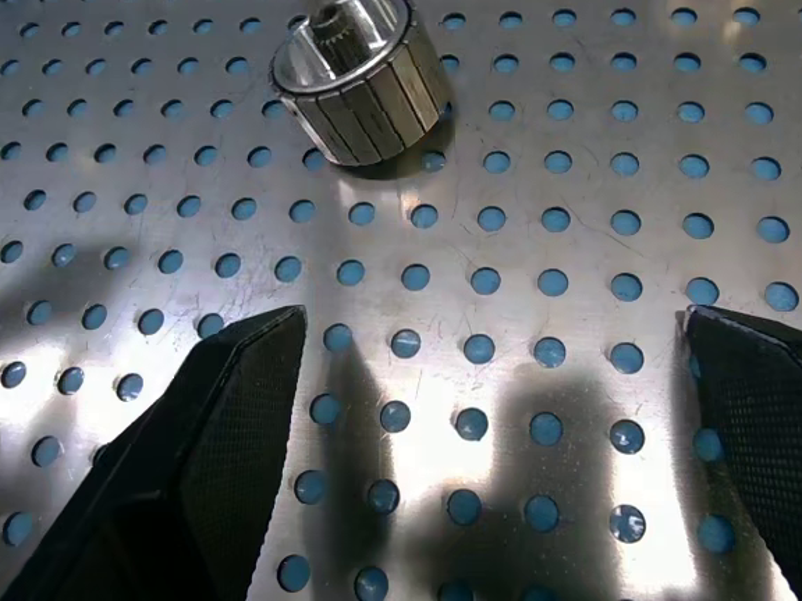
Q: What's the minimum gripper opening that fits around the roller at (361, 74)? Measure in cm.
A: 3.5 centimeters
